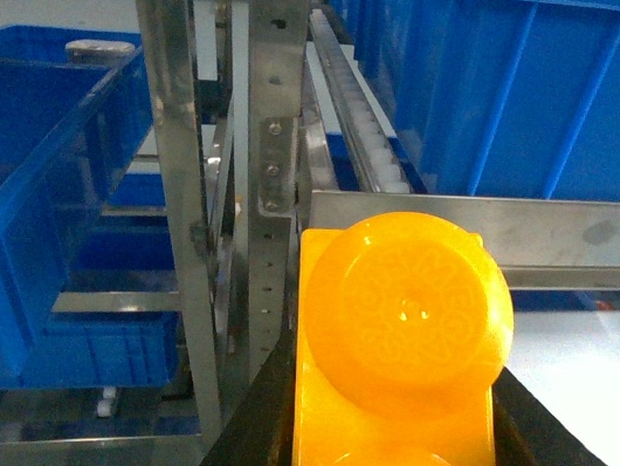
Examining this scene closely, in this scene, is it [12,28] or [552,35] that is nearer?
[552,35]

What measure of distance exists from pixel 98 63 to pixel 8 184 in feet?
2.147

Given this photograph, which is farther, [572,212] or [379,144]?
[379,144]

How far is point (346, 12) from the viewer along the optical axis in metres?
0.918

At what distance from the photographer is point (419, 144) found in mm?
420

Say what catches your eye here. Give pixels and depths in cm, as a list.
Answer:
- deep blue bin [15, 186]: 42.1 cm
- orange-yellow two-stud brick [406, 316]: 6.4 cm

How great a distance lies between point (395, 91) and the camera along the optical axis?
1.681ft

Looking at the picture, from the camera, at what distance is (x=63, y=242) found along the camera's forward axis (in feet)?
1.789

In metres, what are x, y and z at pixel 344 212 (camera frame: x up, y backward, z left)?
(0.016, -0.366, -0.027)

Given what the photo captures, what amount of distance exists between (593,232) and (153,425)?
2.610 feet

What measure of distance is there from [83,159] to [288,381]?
61.0cm

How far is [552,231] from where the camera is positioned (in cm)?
38.7

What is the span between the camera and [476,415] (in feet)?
0.224

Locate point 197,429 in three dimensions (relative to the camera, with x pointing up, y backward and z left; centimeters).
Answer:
(-36.5, -87.0, 21.0)

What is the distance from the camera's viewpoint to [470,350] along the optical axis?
0.065 meters

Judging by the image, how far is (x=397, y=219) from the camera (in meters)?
0.071

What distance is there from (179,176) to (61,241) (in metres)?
0.177

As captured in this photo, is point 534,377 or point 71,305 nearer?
point 534,377
